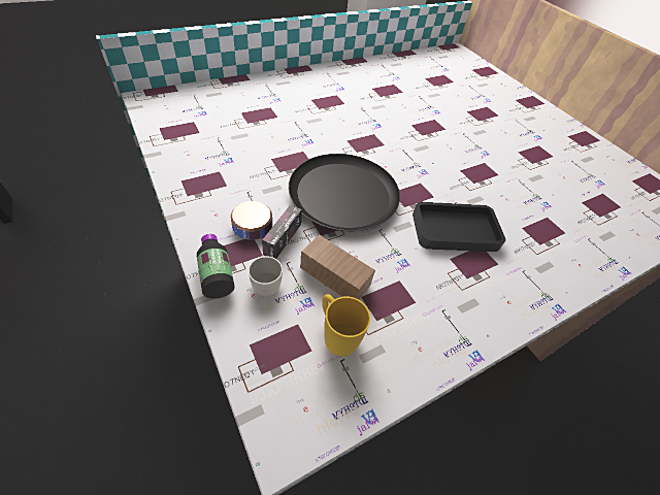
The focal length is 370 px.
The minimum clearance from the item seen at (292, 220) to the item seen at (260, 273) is 28 mm.
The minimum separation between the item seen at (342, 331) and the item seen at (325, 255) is 40 mm.
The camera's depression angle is 51°.
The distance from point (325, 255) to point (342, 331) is 143 mm.
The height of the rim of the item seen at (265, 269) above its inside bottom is 44 mm.
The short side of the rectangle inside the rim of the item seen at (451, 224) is 99 mm.
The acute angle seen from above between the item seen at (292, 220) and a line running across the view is 65°.
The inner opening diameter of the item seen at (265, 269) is 57 mm.
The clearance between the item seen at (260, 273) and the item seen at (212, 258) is 28 mm.
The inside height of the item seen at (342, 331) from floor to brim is 82 mm.
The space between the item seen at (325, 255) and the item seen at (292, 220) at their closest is 52 mm.
